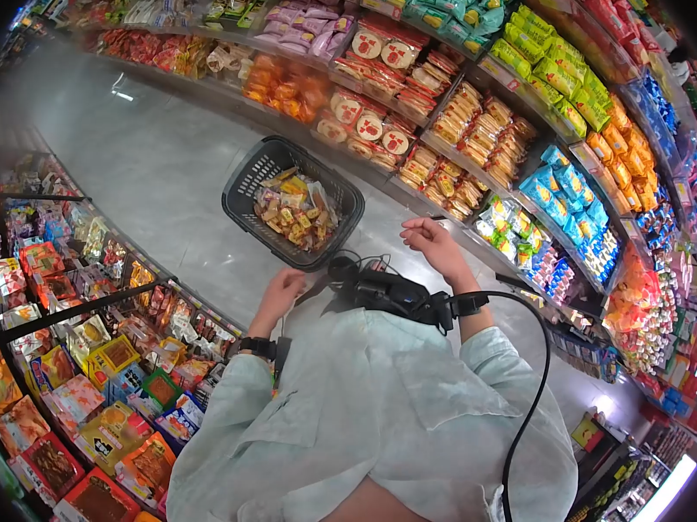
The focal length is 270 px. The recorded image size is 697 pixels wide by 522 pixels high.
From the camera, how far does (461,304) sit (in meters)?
0.43

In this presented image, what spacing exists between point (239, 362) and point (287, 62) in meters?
0.83

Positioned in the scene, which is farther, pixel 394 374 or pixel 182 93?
pixel 182 93

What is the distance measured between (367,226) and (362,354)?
1.15 m

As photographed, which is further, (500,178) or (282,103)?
(282,103)

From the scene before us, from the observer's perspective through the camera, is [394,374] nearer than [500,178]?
Yes

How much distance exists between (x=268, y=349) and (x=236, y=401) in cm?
15.5

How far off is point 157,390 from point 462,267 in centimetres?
113.1

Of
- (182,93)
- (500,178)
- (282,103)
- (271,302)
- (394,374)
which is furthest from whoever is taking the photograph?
(182,93)

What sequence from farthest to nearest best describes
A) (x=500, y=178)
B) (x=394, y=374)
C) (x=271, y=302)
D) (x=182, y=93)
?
(x=182, y=93), (x=500, y=178), (x=271, y=302), (x=394, y=374)

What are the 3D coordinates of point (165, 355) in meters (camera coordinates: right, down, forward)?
(-0.803, 0.416, 0.922)

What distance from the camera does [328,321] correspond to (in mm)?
446

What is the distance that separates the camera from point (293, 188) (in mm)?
1173

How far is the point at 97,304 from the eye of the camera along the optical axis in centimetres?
87.0

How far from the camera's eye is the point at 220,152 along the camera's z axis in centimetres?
134.1

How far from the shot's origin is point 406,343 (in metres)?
0.39

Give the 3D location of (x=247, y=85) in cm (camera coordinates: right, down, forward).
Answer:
(-34.3, -60.0, 72.3)

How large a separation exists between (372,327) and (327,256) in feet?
2.05

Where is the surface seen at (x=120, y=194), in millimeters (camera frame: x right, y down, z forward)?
(-1616, -481, 1335)

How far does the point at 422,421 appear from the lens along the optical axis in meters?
0.23

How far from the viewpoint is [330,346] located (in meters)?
0.39

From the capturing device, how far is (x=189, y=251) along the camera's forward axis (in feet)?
4.62

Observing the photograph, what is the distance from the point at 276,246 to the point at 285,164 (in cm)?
44.4
